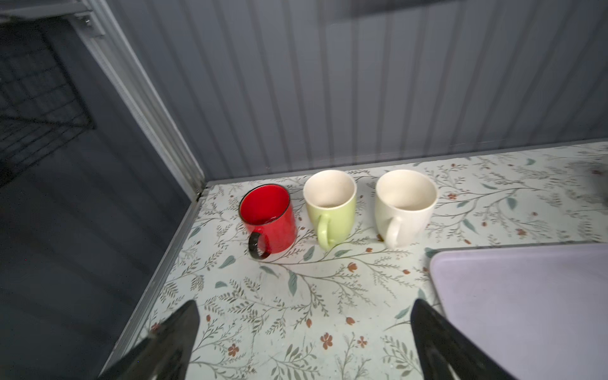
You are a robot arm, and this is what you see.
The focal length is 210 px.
**Question:** Which is the more distant of the counter at (328, 295) and point (146, 38)? Answer in a sentence.
**Answer:** Between the counter at (328, 295) and point (146, 38), the one lying at greater depth is point (146, 38).

**Question:** Looking at this photo, is point (367, 34) or the red mug at (273, 224) farther from where the picture was taken? Answer in a sentence.
**Answer:** Of point (367, 34) and the red mug at (273, 224), the one with the larger depth is point (367, 34).

**Question:** For this photo, is point (485, 326) or point (215, 260) closer to the camera? Answer in a sentence.
**Answer:** Looking at point (485, 326) and point (215, 260), what sits nearer the lens is point (485, 326).

**Question:** What is the distance between the red mug at (273, 224) and the counter at (328, 295), measured point to point? Answer in a sentence.
**Answer:** Between the red mug at (273, 224) and the counter at (328, 295), the distance is 13.0 cm.

**Question:** Depth-wise, which is further back, point (115, 304) or point (335, 145)? Answer in a sentence.
**Answer:** Of point (115, 304) and point (335, 145), the camera is farther from point (335, 145).

**Question:** Need depth of point (396, 314) from the camera. Answer in a sentence.
**Answer:** The depth of point (396, 314) is 28.9 cm.

